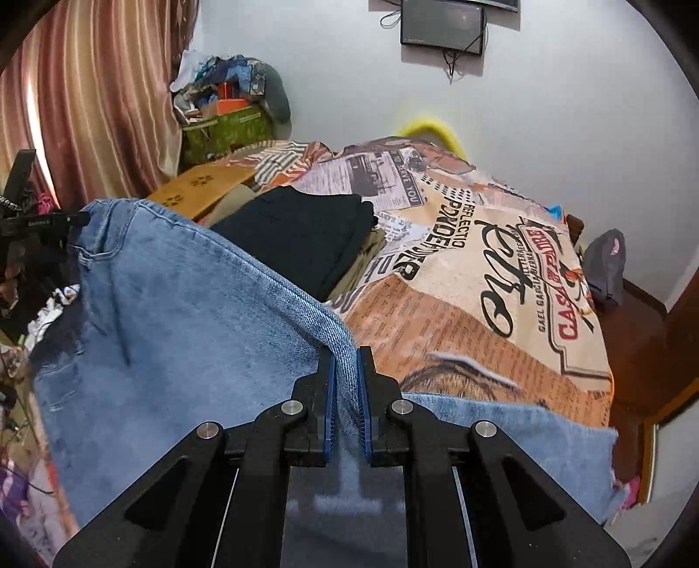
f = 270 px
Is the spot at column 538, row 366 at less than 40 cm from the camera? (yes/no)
yes
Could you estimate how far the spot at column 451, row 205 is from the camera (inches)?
19.8 in
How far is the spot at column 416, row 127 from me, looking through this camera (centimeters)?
118.6 cm
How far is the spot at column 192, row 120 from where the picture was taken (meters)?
1.221 m
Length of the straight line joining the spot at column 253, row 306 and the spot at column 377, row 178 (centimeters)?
50.9 cm
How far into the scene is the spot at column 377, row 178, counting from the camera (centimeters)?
56.0 cm
